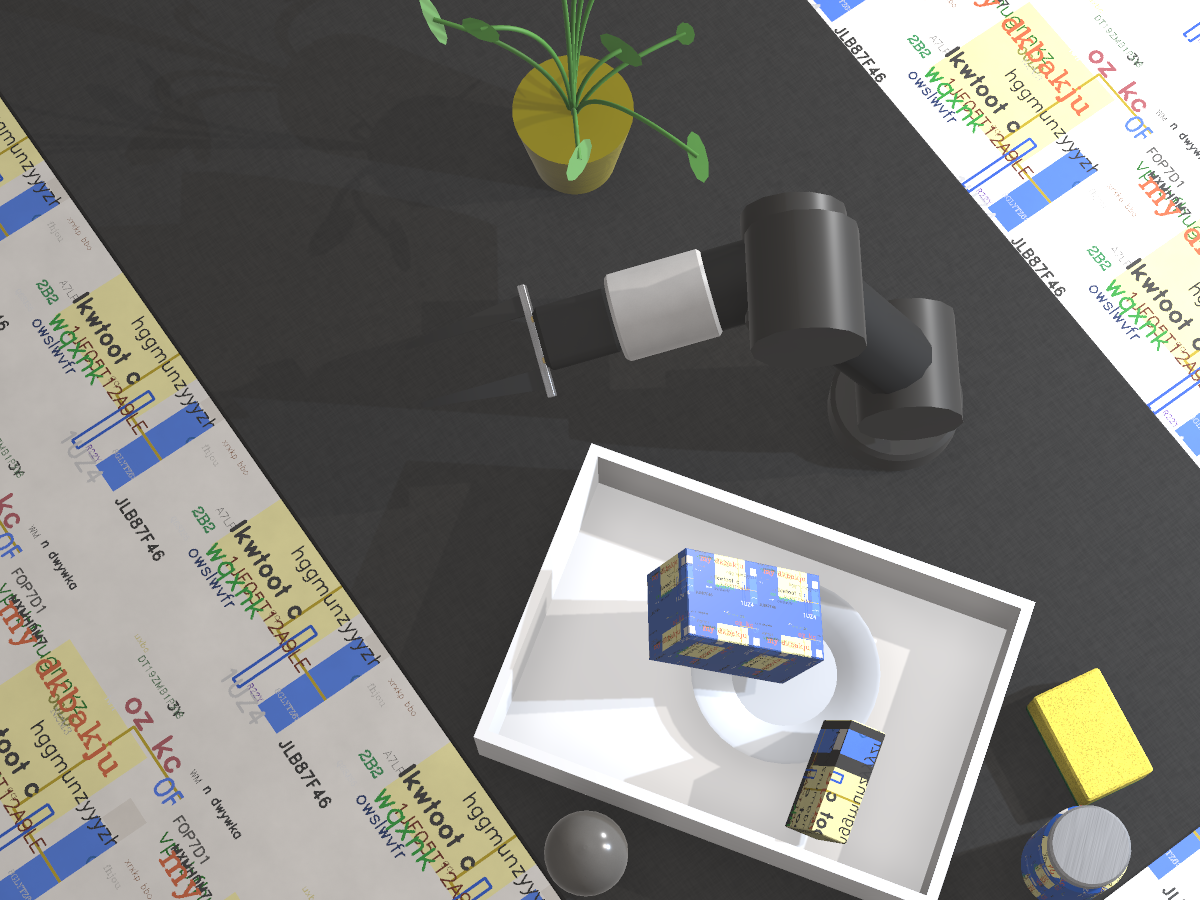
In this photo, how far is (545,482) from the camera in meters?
1.911

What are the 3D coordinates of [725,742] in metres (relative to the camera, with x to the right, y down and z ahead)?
(0.103, 0.239, 1.837)

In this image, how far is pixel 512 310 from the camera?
1.803 metres

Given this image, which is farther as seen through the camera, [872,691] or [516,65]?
[516,65]

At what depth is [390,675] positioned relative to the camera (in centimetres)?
252.4

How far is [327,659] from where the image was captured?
2530mm

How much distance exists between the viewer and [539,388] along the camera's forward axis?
1802 mm

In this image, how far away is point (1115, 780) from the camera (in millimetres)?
1788

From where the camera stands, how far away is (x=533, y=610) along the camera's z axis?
5.901ft

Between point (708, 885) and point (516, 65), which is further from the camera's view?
point (516, 65)

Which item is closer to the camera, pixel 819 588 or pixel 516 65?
pixel 819 588

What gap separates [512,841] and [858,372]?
922 mm

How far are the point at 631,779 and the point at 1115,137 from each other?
49.46 inches

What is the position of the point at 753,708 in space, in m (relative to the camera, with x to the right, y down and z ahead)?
(0.126, 0.212, 1.841)

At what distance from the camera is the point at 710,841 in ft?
5.947

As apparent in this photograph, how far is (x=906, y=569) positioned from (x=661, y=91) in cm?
50.8

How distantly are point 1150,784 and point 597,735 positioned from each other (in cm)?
45.1

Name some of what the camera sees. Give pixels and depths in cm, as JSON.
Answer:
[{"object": "ball", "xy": [586, 853], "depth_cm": 174.7}, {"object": "box", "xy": [734, 616], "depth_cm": 175.4}]
